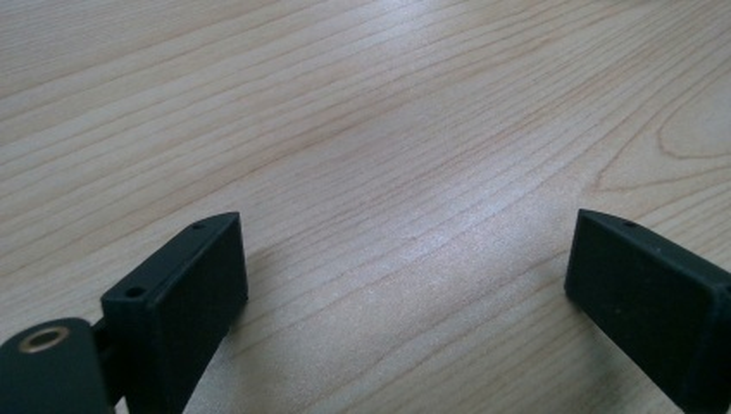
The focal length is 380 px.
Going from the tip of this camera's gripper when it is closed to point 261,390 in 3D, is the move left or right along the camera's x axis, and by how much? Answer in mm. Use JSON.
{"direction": "left", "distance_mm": 35}

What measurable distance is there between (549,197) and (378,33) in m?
0.088

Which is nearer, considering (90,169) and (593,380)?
(593,380)

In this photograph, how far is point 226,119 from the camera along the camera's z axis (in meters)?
0.127

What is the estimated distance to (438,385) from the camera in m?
0.090

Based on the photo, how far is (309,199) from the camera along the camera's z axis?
113 millimetres

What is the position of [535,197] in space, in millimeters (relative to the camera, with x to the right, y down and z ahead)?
(51, -3, 113)

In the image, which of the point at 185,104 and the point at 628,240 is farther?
the point at 185,104

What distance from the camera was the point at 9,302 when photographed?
10.0 cm

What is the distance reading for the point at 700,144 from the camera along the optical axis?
0.396 ft

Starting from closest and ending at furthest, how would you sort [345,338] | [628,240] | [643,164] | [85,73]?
[628,240] < [345,338] < [643,164] < [85,73]

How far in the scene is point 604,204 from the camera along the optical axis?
4.38 inches

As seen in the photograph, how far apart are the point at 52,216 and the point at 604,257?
0.147 metres

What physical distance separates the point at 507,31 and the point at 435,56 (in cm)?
3.2

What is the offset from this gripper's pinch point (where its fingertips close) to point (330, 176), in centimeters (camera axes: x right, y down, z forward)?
(-2.1, -1.7, 0.3)

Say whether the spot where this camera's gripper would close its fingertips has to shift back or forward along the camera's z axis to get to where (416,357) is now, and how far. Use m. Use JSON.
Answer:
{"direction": "back", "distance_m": 0.021}

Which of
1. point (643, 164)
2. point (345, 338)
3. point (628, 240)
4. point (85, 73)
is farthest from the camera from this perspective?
point (85, 73)

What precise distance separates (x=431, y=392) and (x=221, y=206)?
7.8 centimetres

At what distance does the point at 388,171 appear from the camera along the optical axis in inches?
4.61

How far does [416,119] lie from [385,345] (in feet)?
0.239

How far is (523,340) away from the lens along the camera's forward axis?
0.094 meters

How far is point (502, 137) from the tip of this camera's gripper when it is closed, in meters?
0.047

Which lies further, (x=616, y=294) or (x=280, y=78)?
(x=280, y=78)

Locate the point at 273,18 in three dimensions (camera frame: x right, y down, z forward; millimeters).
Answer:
(-37, -76, 150)

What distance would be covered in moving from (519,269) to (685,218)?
0.054 meters

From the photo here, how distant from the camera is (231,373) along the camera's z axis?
0.091 meters

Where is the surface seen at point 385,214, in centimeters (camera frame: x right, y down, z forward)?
(0.6, 0.2, 11.0)
